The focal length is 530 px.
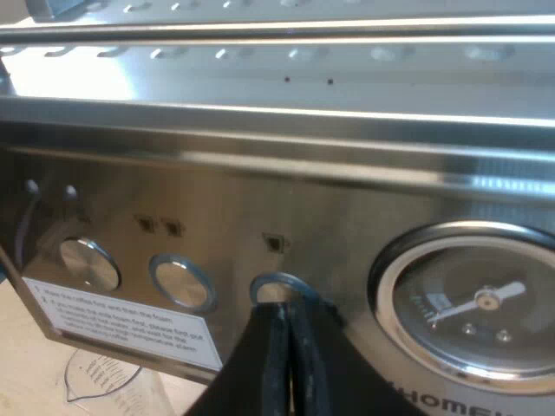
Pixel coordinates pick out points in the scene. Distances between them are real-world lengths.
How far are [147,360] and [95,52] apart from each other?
0.096 m

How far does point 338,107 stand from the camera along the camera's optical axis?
94 millimetres

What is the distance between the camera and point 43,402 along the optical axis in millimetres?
454

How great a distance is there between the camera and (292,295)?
0.123m

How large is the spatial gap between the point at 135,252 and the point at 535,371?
9.7 cm

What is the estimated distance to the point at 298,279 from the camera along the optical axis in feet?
0.389

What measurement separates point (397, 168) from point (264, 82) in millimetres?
34

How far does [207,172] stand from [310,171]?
0.023 meters

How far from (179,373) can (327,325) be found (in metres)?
0.086

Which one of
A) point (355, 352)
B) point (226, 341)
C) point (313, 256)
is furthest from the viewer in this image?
point (226, 341)

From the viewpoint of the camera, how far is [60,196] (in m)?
0.134

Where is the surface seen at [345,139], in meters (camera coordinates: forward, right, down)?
(0.093, 0.011, -0.014)

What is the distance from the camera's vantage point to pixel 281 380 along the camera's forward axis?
9.7cm

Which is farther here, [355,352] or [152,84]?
[152,84]

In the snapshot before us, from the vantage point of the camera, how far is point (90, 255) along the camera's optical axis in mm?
145

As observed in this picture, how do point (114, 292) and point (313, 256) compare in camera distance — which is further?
point (114, 292)

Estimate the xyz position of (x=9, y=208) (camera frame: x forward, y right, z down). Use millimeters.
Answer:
(148, -76, -3)

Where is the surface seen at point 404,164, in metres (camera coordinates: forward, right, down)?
(0.090, 0.020, -0.009)

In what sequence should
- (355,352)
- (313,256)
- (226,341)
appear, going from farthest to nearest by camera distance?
(226,341)
(313,256)
(355,352)

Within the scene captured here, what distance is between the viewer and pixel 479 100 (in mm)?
88

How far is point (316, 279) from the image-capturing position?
11.6 cm

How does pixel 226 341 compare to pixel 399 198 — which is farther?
pixel 226 341

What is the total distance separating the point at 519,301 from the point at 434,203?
29mm
